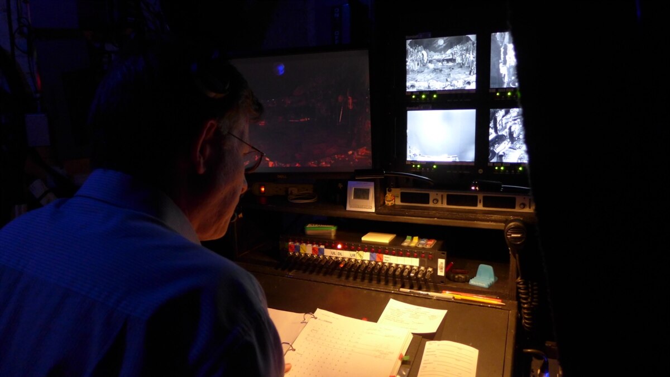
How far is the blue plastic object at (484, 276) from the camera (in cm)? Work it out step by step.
Edge pixels: (469, 279), (496, 279)
Physical size ≈ 8.8 cm
Size in pixels = 496 − 469 = 27 px
Focal length ≈ 450 px
Distance from the camera = focal length × physical size ÷ size in pixels = 450 × 8.8 ÷ 27 = 146.7 cm
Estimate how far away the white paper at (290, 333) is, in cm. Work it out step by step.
Edge pixels: (283, 310), (284, 353)
Physical size ≈ 12.5 cm
Size in pixels = √((284 − 283)² + (353 − 310)²) = 43 px
Distance from the camera = focal length × physical size ÷ size in pixels = 450 × 12.5 ÷ 43 = 130.8 cm
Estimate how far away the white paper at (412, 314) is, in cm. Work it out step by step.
Edge pixels: (382, 312), (440, 323)
Physical size ≈ 17.1 cm
Size in pixels = √((440 − 382)² + (323 − 312)²) = 59 px
Distance from the camera = focal length × physical size ÷ size in pixels = 450 × 17.1 ÷ 59 = 130.4 cm
